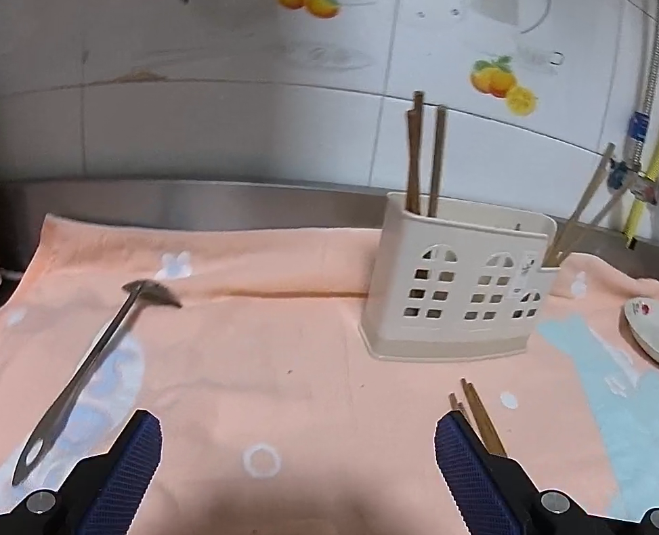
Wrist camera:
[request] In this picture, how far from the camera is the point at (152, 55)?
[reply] 37.1 centimeters
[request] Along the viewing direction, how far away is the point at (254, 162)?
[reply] 44.7 centimeters
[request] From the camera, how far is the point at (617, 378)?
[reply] 41.0 centimeters
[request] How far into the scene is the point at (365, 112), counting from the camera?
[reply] 44.0 centimeters
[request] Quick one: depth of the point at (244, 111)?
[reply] 41.9 centimeters
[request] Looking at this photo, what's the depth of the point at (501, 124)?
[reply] 46.6 centimeters
